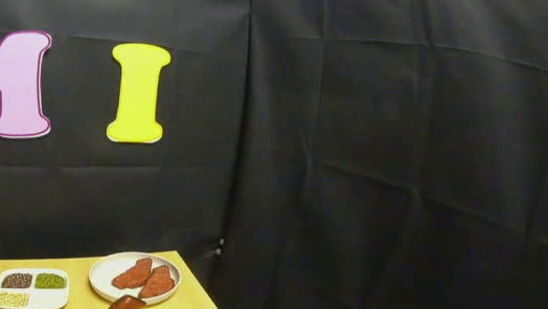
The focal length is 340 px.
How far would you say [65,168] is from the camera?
747 mm

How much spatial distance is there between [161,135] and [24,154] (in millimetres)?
390

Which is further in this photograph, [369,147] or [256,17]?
[256,17]

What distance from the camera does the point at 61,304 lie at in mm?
485

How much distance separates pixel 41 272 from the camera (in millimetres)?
561

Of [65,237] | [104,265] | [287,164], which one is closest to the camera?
[104,265]

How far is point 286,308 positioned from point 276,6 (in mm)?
1060

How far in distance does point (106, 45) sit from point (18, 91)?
27.8 centimetres

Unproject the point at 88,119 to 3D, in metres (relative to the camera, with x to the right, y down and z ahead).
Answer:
(-0.474, -0.110, 0.774)

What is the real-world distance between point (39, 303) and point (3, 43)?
72.2 centimetres

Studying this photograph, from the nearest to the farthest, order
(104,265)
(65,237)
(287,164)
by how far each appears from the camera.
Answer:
(104,265), (65,237), (287,164)

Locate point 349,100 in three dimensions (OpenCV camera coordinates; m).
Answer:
(0.218, -0.162, 0.899)

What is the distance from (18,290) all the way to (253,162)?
31.02 inches

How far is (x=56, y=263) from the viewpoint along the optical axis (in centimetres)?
62.9

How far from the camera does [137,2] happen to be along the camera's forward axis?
2.713ft

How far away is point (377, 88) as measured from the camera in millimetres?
850

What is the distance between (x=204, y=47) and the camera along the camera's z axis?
0.985m

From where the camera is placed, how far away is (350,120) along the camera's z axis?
898 mm

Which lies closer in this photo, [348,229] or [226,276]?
[348,229]

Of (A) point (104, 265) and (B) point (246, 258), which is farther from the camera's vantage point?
(B) point (246, 258)

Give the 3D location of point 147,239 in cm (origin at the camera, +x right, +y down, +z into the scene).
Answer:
(-37.0, 29.4, 93.8)

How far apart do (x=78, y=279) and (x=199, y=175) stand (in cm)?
52.0

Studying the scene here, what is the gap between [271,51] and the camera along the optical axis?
1.051 metres
